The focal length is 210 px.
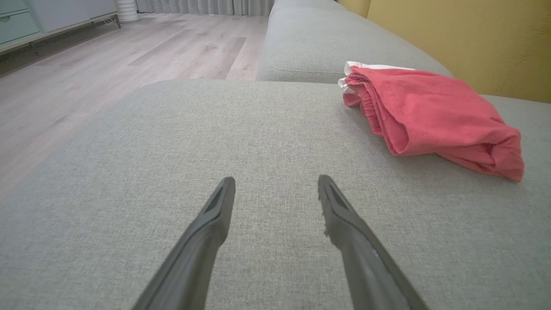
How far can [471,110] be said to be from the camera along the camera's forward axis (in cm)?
19.6

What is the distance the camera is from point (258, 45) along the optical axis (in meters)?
1.898

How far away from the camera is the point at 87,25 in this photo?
2015mm

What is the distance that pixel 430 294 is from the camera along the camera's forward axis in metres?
0.131

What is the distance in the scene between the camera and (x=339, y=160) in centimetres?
21.0

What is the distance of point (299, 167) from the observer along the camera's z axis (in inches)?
8.00

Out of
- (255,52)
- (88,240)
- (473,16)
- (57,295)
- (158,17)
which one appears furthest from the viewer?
(158,17)

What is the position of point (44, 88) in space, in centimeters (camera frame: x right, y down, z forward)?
(-136.0, -44.9, 115.9)

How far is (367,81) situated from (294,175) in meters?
0.132

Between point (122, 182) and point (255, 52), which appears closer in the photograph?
point (122, 182)

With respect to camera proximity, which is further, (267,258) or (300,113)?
(300,113)

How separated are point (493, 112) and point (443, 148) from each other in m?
0.082

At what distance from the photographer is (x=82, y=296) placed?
128 millimetres

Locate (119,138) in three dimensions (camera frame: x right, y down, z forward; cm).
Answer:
(-18.4, -3.1, 24.4)

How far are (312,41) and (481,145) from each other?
576 millimetres

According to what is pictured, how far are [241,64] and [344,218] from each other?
5.412ft

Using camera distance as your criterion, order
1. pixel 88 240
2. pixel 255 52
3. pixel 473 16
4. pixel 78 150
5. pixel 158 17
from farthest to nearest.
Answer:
pixel 158 17 > pixel 255 52 > pixel 473 16 > pixel 78 150 > pixel 88 240

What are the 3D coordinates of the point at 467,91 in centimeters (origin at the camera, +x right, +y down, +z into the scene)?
(21.0, -8.0, 22.2)

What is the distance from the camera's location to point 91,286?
13.2 centimetres

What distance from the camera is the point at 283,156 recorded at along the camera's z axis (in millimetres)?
214

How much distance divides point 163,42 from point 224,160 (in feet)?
7.272

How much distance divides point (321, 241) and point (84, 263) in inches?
6.66

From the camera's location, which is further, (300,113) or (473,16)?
(473,16)
